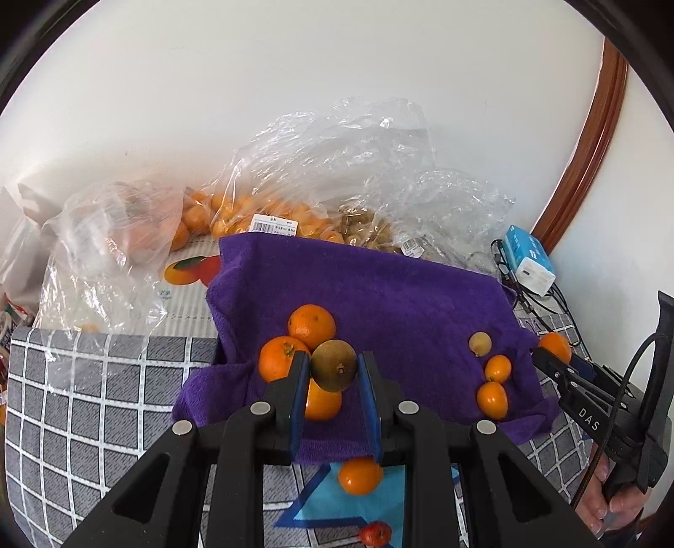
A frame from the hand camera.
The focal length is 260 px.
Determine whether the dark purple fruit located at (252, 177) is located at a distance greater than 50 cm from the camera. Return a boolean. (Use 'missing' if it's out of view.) missing
Where in the image do you see a brown-green round fruit, and how far from the camera (in cm)? (Use 'missing' if it's out of view.) (333, 366), 11.1 cm
Where in the image do you see a pale round fruit, and how far from the camera (in cm)? (Use 'missing' if it's out of view.) (480, 344), 24.9 cm
